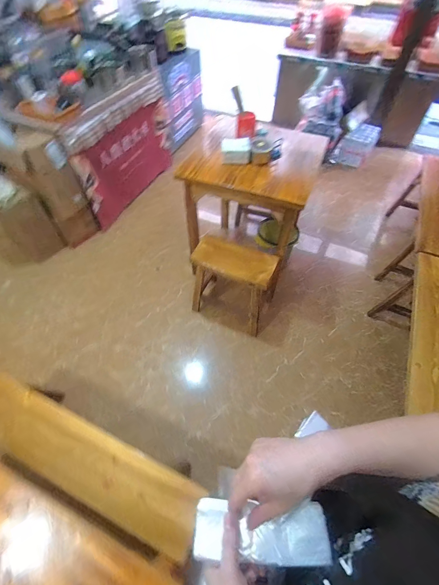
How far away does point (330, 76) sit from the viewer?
2.04 metres

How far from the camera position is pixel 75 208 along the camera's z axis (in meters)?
1.68

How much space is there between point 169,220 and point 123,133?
0.67 metres

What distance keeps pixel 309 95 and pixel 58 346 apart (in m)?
2.60

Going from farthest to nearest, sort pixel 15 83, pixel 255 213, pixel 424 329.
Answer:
pixel 255 213, pixel 15 83, pixel 424 329

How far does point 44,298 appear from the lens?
1.66m

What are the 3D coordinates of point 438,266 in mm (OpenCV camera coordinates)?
(951, -111, 1198)

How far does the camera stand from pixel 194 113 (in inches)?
95.49

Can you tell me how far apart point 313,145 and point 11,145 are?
5.207 ft

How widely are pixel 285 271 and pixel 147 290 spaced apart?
87.0 cm

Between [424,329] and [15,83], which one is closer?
[424,329]

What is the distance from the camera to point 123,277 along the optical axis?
5.572 feet

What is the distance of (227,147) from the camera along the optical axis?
1.21 metres

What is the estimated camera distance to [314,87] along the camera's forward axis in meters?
2.19

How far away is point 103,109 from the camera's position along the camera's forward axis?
5.125ft

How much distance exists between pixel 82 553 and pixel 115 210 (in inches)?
71.44

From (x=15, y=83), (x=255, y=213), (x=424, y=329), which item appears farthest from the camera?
(x=255, y=213)

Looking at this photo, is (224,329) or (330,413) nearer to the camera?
(330,413)

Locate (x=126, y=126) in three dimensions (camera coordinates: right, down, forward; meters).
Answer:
(-0.630, -1.126, 1.875)

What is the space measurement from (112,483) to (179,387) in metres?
0.59

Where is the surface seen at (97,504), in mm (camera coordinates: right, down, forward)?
(-335, 581, 757)

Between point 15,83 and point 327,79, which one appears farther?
point 327,79

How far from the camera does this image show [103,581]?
0.48m
